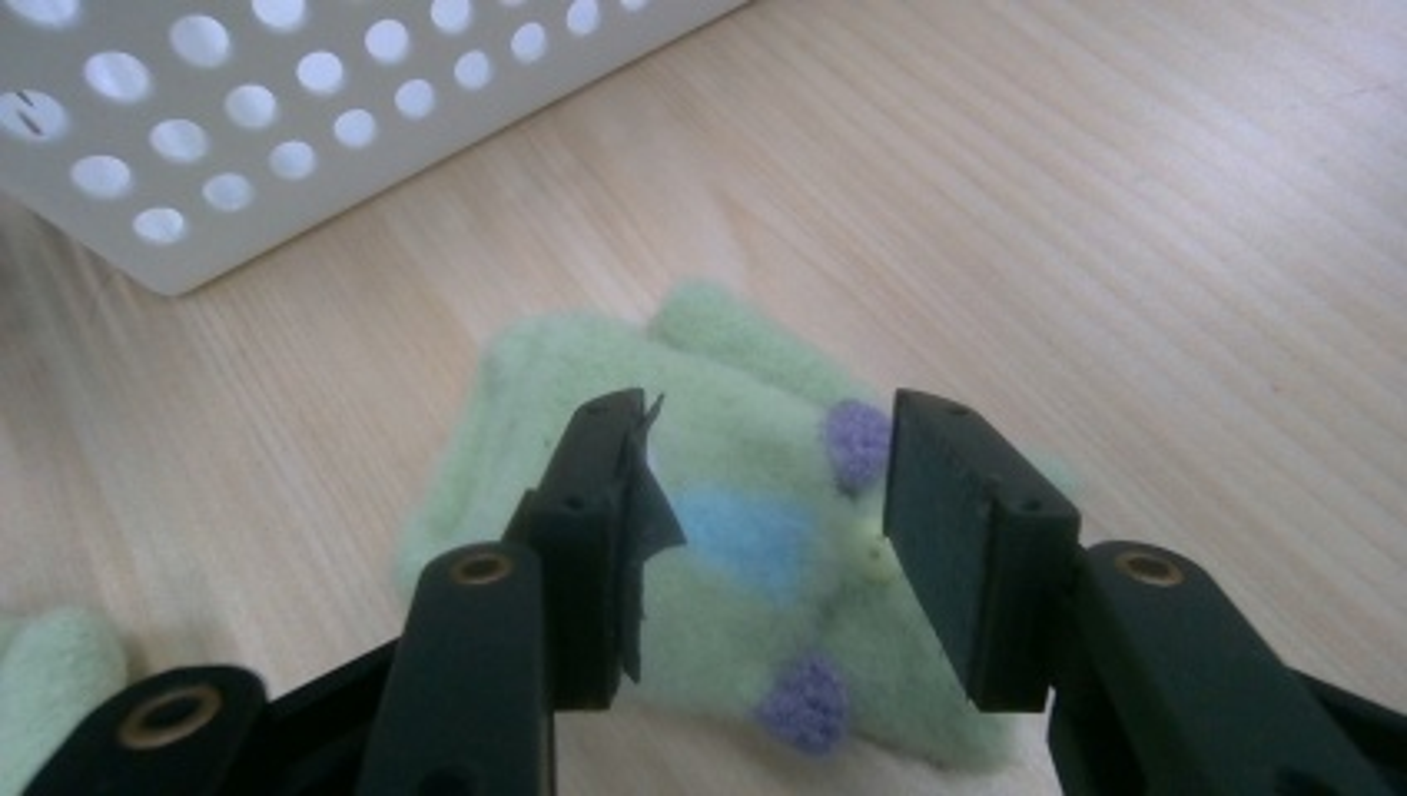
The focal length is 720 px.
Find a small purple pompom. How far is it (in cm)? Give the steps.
Pixel: (857, 422)
Edge pixels: (857, 402), (857, 492)
Span in the image = 492 − 402 = 90 px
Real span ≈ 1.6 cm
Depth = focal length × real span / span in the image = 720 × 1.6 / 90 = 12.8 cm
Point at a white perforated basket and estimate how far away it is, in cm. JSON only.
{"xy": [214, 121], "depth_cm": 13.9}
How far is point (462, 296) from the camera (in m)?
0.169
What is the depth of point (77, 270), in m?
0.175
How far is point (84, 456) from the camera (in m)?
0.155
